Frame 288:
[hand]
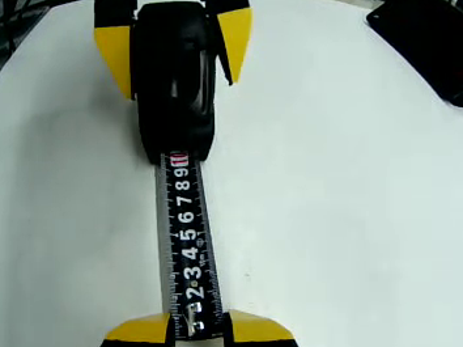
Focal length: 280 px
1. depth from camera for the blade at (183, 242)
13.3 centimeters
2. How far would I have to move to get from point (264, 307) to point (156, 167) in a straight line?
10.4 centimeters
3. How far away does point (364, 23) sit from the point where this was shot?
40.8 centimeters
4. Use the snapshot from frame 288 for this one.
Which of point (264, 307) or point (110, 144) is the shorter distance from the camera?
point (264, 307)
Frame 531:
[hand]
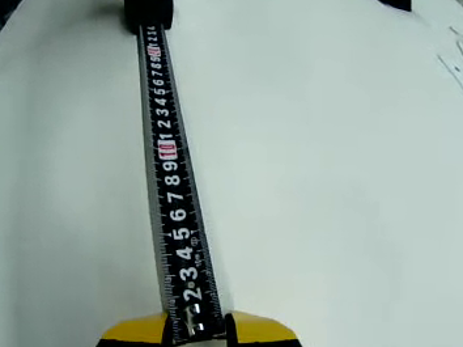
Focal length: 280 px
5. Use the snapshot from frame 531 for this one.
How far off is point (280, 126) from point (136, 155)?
9.5 centimeters
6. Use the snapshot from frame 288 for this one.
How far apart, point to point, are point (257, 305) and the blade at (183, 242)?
4.9 centimeters
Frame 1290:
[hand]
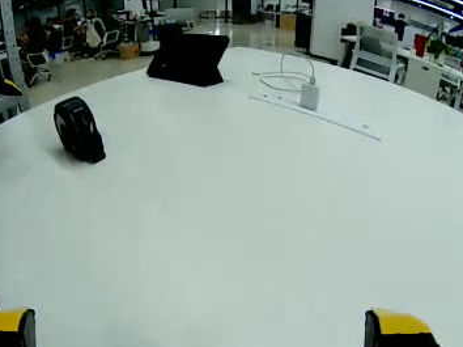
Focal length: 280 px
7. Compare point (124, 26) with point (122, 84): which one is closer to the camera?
point (122, 84)
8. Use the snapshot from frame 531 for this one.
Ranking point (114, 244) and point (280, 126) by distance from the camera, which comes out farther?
point (280, 126)
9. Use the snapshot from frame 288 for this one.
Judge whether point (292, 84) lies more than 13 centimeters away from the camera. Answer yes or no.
yes
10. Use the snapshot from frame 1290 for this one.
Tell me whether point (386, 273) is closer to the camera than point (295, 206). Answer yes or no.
yes
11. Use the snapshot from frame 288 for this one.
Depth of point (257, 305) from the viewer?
12.8 centimeters
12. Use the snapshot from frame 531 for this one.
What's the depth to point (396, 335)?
12.2 centimeters
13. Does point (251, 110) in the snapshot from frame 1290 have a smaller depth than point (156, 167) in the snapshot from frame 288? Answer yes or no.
no
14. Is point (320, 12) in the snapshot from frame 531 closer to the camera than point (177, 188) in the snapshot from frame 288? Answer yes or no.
no
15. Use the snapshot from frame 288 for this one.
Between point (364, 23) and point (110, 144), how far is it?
47.4 centimeters
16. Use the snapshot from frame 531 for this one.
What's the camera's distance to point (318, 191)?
16.2 centimeters
